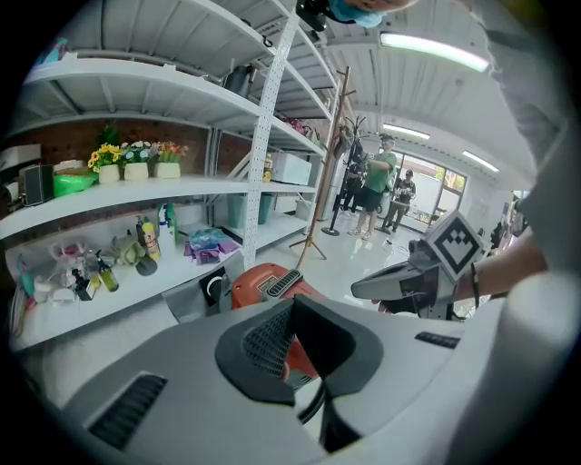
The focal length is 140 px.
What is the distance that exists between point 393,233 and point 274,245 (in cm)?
306.1

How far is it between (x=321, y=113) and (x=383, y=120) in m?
3.331

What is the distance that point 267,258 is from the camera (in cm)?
116.2

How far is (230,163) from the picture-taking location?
3.957 feet

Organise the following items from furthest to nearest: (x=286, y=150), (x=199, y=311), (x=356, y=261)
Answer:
(x=286, y=150) > (x=356, y=261) > (x=199, y=311)

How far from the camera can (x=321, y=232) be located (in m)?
2.021

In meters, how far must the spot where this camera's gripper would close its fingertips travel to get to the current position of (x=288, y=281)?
0.194

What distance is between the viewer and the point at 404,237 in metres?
2.842

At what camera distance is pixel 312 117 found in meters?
1.314

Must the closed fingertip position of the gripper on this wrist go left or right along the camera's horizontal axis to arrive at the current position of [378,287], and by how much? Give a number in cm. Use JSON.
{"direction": "right", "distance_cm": 11.2}

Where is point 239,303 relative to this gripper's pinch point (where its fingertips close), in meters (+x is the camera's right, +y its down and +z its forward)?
(-0.120, 0.094, 0.143)

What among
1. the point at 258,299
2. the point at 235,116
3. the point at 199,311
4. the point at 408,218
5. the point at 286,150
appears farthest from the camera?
the point at 408,218

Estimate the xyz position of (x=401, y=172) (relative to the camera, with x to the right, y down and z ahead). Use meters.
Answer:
(3.932, -2.198, 3.981)

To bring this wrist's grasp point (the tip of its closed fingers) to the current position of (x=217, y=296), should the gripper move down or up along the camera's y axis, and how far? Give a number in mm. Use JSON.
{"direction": "down", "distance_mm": 129}

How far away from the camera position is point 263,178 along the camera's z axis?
95.0 centimetres

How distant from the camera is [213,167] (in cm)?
100.9

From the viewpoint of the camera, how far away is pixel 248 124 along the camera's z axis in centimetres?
81.4

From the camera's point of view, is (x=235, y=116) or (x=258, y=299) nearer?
(x=258, y=299)

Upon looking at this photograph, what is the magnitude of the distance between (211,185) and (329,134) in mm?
1401

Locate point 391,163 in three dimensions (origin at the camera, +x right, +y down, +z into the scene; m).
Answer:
(1.455, -1.031, 1.648)

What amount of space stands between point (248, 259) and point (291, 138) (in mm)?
1066

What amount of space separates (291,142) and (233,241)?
1076mm

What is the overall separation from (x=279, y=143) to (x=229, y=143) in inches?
21.38

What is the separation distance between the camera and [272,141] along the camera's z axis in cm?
127.4

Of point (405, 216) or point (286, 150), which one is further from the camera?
point (405, 216)

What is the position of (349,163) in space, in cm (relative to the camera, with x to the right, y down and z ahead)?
(78.0, -94.9, 170.1)

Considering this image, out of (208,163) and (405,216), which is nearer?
(208,163)
